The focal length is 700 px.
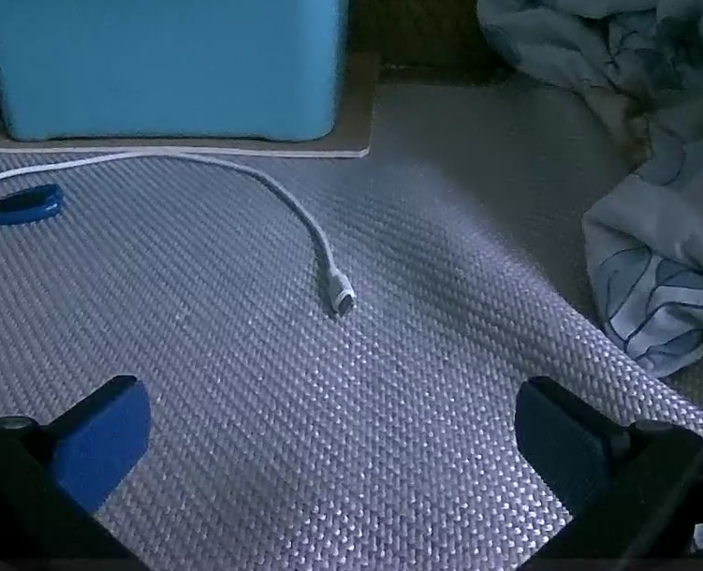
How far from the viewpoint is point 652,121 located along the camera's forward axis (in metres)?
0.339

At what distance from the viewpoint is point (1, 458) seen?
0.266ft

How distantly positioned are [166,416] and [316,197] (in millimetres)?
153

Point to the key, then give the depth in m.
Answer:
(11, 210), 0.321 m

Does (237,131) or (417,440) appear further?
(237,131)

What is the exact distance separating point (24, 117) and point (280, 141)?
0.528 feet

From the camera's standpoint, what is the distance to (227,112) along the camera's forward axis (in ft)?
1.250

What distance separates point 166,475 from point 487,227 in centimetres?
18.1

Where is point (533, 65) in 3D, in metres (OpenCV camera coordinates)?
(0.112, -0.133, 0.403)

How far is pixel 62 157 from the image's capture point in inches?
14.98

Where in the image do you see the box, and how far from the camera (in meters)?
[161, 4], 0.339 meters

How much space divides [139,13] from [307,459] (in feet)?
0.847

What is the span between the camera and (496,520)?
7.54 inches

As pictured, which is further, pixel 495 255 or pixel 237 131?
pixel 237 131

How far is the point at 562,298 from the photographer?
0.269 m

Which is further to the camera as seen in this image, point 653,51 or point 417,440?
point 653,51

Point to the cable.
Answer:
(281, 192)

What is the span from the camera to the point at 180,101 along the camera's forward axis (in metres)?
0.378

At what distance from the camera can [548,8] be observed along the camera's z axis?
389mm

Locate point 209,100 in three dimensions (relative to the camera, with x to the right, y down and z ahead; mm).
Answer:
(-80, -103, 377)
